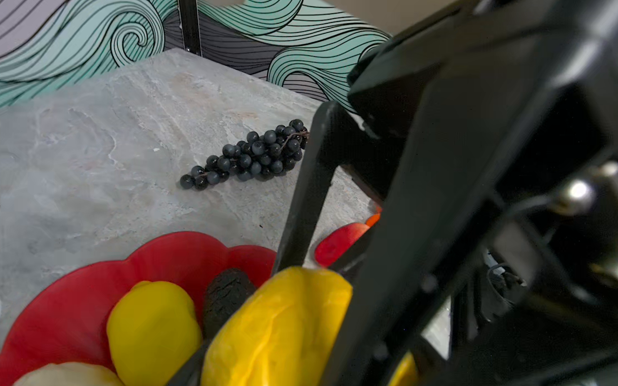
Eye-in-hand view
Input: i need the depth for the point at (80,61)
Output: About 21.7 inches from the camera.
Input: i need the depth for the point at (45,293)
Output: About 8.8 inches from the camera.
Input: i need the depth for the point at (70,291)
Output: About 9.1 inches from the camera.
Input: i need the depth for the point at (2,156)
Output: About 15.1 inches from the camera.
